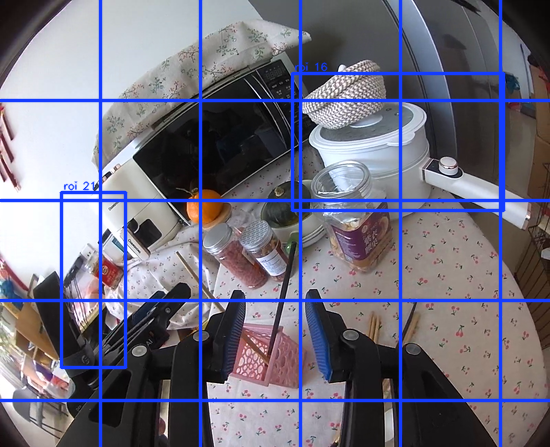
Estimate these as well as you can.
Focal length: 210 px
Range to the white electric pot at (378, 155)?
10.6 in
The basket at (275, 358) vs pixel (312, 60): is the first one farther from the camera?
no
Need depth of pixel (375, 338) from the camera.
10.1 in
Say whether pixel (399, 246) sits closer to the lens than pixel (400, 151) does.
no
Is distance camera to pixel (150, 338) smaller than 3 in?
no
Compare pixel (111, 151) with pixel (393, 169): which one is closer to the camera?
pixel (393, 169)
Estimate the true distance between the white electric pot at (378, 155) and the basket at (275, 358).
12.1 in
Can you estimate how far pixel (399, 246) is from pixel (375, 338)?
6.7 in
